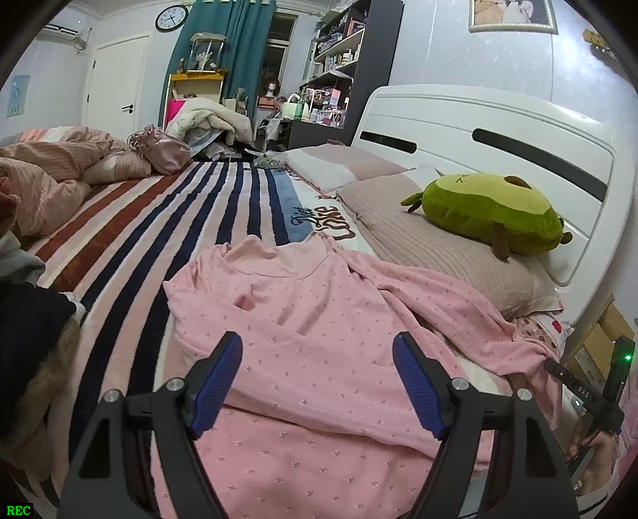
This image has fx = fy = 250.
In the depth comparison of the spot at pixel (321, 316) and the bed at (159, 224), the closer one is the spot at pixel (321, 316).
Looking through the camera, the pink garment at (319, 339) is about twelve inches away.
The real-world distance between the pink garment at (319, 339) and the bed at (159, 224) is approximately nineteen inches.
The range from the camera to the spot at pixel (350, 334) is twelve inches.
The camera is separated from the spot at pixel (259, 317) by eleven inches.
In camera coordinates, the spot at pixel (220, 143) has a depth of sixty-three inches.
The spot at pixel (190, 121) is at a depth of fifty-one inches.
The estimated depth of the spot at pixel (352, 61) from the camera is forty-seven inches.
